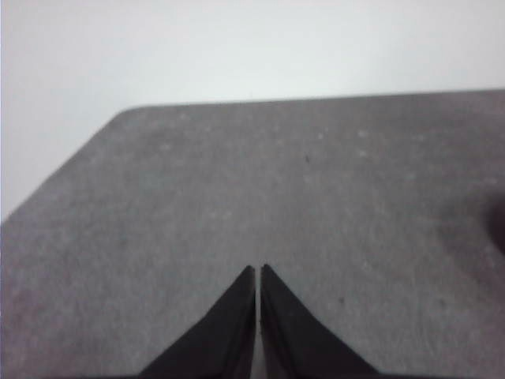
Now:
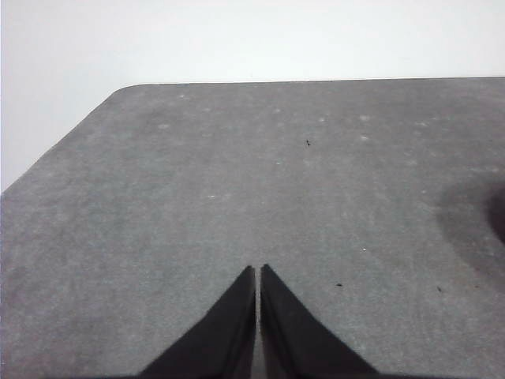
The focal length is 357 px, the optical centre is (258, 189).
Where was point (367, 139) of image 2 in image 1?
[365, 154]
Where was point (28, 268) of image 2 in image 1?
[33, 290]
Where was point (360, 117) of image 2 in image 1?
[358, 132]
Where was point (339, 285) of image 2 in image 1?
[341, 300]
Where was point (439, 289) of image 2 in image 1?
[441, 302]
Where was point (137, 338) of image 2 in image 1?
[141, 358]
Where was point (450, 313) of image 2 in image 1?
[453, 325]
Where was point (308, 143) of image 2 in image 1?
[307, 159]
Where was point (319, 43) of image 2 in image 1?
[315, 62]
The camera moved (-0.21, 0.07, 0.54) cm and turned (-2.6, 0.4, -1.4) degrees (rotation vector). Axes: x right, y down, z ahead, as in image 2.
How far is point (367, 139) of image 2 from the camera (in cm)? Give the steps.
Same point in image 1: (365, 154)
Lens distortion: small
Corrected for the turn = (365, 154) rotated by (2.6, -0.4, 1.4) degrees = (364, 140)
Disparity in x = 364 − 367 = -3 px, too small to triangulate
Depth ≈ 47.6 cm
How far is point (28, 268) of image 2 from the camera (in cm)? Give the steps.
Same point in image 1: (33, 290)
Lens distortion: small
Corrected for the turn = (33, 290) rotated by (2.6, -0.4, 1.4) degrees = (30, 268)
Disparity in x = 30 − 28 = 2 px, too small to triangulate
Depth ≈ 29.2 cm
